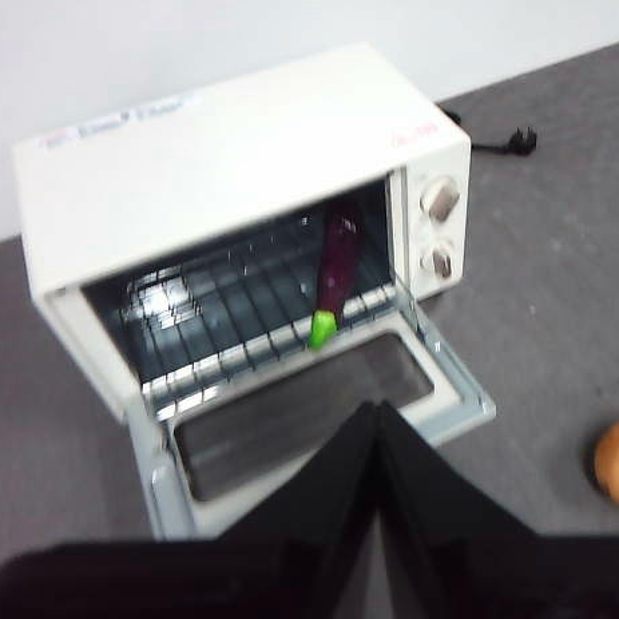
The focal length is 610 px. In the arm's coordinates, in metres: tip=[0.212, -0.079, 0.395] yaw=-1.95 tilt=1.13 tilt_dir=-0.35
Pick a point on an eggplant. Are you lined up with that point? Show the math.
Eggplant: pixel (340, 261)
Going straight down, the gripper lands: below the picture
Error right in the picture ~ -0.050 m
Error up in the picture ~ 0.346 m
Picture right, in the arm's axes = (cos(yaw), sin(yaw)) = (cos(-1.95), sin(-1.95)) = (-0.370, -0.929)
Picture up, in the arm's axes = (-sin(yaw), cos(yaw)) = (0.929, -0.370)
Move = error right * picture right + error up * picture up = -0.050 * (-0.370, -0.929) + 0.346 * (0.929, -0.370) = (0.340, -0.082) m
New position = tip + move = (0.212, -0.079) + (0.340, -0.082) = (0.552, -0.161) m
Distance to move = sqrt(0.340**2 + (-0.082)**2) = 0.350 m
Lined up (within 0.02 m)? 0.350 >= 0.02, so no
